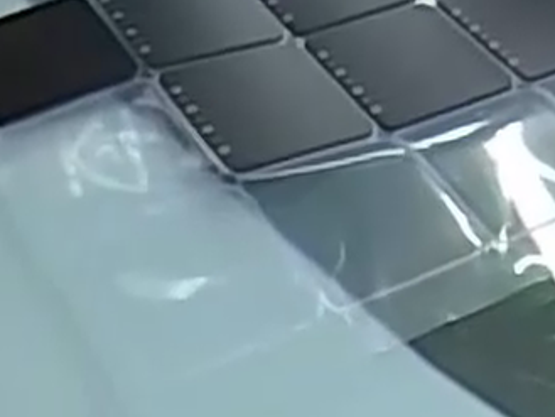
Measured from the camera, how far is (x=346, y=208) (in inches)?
14.94

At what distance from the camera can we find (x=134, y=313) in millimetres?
348

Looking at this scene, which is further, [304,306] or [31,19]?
[31,19]

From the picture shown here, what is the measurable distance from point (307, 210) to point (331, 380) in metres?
0.067

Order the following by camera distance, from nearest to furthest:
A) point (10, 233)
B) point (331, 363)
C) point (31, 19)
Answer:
point (331, 363)
point (10, 233)
point (31, 19)

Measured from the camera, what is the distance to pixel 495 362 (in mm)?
337

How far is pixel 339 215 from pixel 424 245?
28 mm

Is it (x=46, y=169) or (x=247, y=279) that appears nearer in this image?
(x=247, y=279)

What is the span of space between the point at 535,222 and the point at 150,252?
0.354 ft

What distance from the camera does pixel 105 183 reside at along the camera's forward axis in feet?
1.278

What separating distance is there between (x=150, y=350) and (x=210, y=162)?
2.94 inches

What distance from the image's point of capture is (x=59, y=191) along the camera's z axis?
0.389m

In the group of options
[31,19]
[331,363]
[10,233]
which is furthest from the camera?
[31,19]

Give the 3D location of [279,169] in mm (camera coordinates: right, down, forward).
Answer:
(1, -11, 388)

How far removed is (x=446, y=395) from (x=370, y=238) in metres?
0.055

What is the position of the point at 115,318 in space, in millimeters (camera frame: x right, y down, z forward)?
(-42, 28, 347)

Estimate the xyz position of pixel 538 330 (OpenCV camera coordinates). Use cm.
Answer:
(6.8, 3.2, 34.1)

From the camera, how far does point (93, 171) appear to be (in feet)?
1.289

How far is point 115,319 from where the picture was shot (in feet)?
1.134

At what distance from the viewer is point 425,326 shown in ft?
1.135

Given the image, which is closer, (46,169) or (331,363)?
(331,363)

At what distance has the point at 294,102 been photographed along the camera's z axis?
414 millimetres

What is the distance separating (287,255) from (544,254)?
7.0cm
